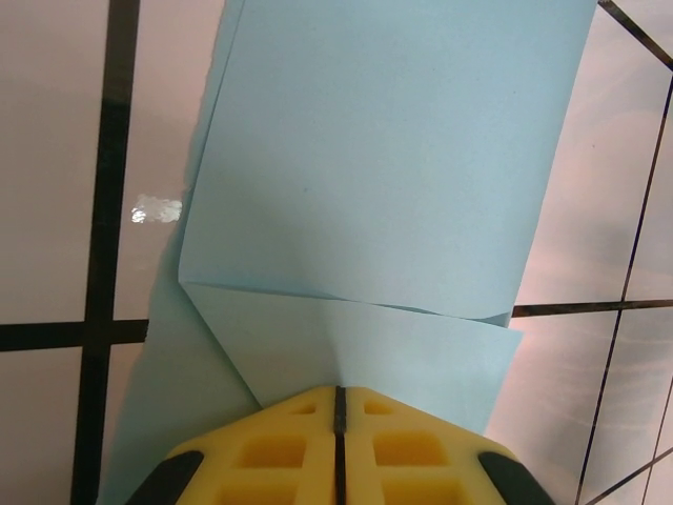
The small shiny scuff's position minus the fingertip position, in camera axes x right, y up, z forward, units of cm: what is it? (-3.1, 4.1, -2.8)
